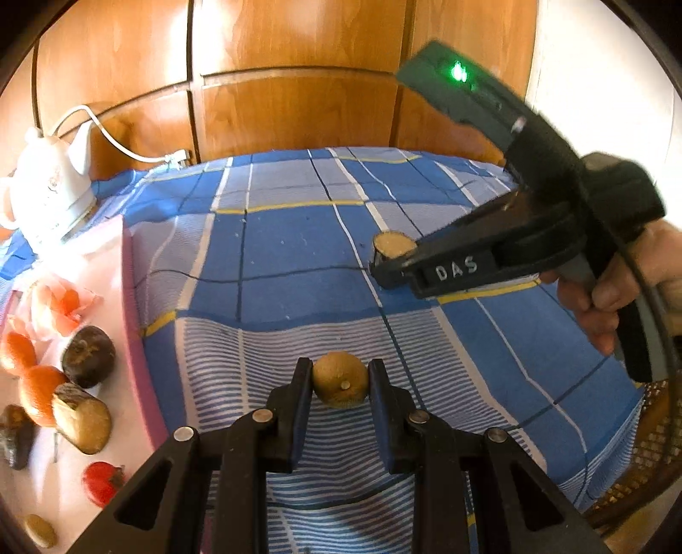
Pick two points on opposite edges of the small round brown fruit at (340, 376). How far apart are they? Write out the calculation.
Physical size ≈ 2.6 cm
Opposite edges: (340, 350), (340, 408)
Size in pixels = 408 - 350 = 58 px
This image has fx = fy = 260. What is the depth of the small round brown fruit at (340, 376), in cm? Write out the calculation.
Distance from the camera = focal length · physical size / size in pixels = 260 · 2.6 / 58 = 11.7 cm
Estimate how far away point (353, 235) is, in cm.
23.6
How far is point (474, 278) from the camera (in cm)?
8.9
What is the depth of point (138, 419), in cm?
9.7
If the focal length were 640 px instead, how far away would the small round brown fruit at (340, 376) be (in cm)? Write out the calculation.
Distance from the camera = focal length · physical size / size in pixels = 640 · 2.6 / 58 = 28.7 cm
